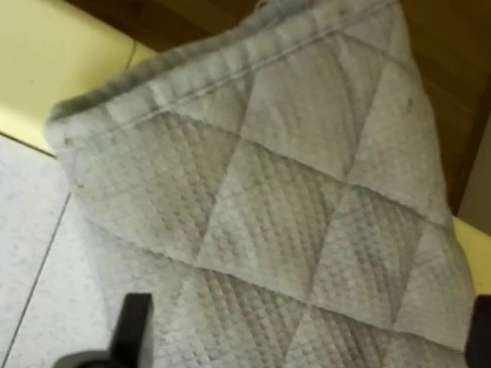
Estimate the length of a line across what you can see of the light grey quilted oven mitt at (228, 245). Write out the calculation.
Real span ≈ 14.7 cm
Endpoints: (95, 277), (445, 194)
Apparent span = √((445 - 95)² + (277 - 194)²) = 360 px
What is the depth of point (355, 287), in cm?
23.2
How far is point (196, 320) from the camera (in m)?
0.211
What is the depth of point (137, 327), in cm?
13.5
